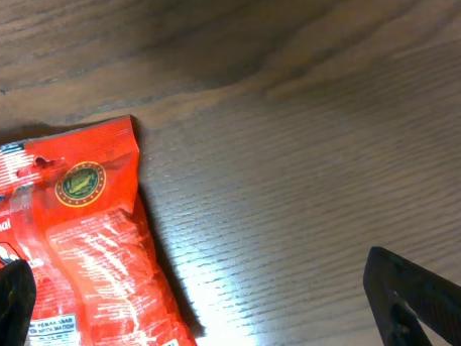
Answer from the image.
Would the centre of the photo get closer to the red bag @ (43, 191) if the red bag @ (43, 191) were nudged slightly leftward?
No.
If one arm comes in from the left edge of the photo and another from the right, which arm is farther from the red bag @ (43, 191), right or left?
Right.
